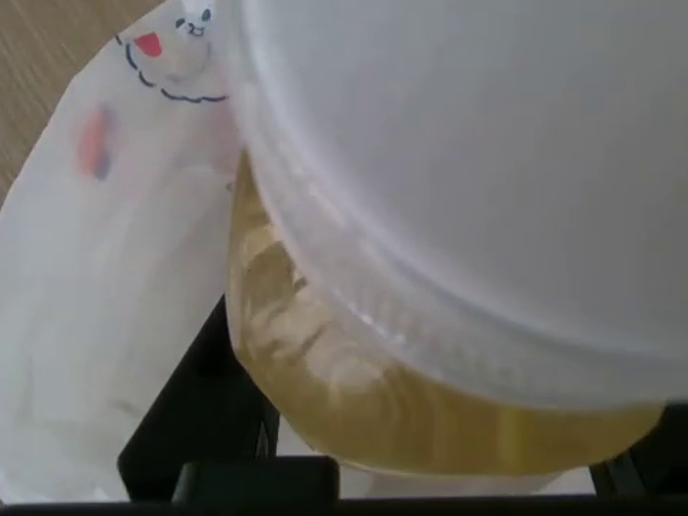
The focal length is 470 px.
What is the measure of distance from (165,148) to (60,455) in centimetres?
10.8

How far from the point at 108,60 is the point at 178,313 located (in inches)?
3.68

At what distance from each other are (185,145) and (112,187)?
3.4 centimetres

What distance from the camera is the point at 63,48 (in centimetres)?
27.2

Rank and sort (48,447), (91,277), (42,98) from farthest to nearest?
(42,98), (91,277), (48,447)

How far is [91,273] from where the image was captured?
153mm

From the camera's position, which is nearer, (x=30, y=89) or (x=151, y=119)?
(x=151, y=119)

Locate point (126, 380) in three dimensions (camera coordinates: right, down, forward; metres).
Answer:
(-0.065, 0.037, 0.146)

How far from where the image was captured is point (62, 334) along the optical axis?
0.461 ft

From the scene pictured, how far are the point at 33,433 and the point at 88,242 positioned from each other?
2.34 inches

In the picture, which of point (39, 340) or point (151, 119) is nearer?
point (39, 340)

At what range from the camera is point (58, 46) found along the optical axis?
10.71 inches

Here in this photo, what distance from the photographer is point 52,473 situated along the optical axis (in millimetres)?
113

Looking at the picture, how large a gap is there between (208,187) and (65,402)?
9.3cm

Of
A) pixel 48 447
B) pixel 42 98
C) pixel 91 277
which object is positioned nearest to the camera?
pixel 48 447

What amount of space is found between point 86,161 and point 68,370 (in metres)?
0.067

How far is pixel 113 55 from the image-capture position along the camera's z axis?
0.173 m

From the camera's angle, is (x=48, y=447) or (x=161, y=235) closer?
(x=48, y=447)

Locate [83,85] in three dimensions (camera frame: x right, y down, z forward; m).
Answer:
(-0.089, -0.059, 0.165)

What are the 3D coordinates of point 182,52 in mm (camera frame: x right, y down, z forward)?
(-62, -80, 184)

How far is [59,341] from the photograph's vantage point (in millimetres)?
139

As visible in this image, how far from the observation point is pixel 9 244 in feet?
0.454

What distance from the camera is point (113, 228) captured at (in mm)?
161
